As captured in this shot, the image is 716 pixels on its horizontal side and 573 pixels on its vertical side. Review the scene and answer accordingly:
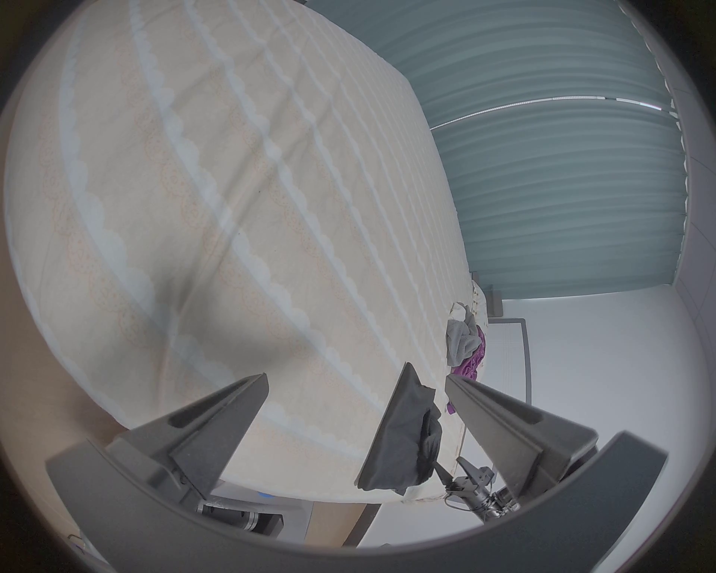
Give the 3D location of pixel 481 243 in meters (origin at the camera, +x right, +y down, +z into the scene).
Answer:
(1.086, -0.385, 1.493)

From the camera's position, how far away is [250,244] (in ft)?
0.44

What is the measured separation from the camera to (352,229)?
0.784 feet

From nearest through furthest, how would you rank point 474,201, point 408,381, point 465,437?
point 408,381 < point 465,437 < point 474,201

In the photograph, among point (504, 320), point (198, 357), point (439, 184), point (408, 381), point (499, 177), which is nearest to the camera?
point (198, 357)

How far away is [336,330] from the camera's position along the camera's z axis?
205 mm

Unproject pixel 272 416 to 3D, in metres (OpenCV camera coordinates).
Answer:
(-0.071, 0.108, 0.135)

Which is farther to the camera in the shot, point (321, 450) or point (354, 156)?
point (354, 156)

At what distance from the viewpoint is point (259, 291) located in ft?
0.46

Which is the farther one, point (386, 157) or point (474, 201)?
point (474, 201)

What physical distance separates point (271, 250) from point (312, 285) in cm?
5.2

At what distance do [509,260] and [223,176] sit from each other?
198.3 centimetres

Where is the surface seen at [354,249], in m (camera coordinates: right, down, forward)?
(-0.004, -0.047, 0.239)

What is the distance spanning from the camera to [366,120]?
294 millimetres

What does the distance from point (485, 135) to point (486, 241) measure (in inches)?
33.55

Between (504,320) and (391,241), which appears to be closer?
(391,241)

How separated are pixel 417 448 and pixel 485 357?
3.937ft

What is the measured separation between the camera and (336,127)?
8.71 inches

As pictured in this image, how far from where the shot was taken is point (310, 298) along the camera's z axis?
0.18m

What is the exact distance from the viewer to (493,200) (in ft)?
4.04

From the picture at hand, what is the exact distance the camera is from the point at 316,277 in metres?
0.19

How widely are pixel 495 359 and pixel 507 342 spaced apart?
196 millimetres

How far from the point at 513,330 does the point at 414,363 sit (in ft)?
5.28
